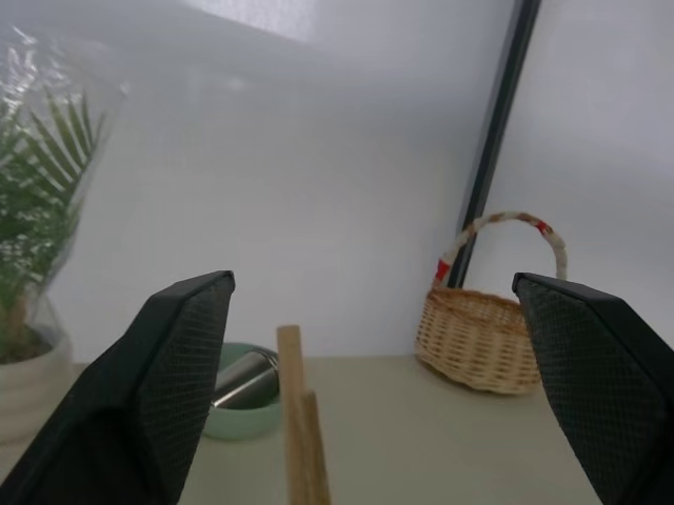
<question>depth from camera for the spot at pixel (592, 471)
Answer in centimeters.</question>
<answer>7</answer>
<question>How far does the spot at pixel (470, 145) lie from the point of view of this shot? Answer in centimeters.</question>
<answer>79</answer>
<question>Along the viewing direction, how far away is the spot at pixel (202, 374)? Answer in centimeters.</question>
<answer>8</answer>
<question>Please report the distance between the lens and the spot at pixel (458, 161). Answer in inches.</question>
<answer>31</answer>
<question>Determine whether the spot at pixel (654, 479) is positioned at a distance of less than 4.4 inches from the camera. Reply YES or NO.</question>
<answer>YES</answer>
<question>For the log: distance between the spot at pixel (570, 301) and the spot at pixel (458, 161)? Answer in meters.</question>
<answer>0.77</answer>
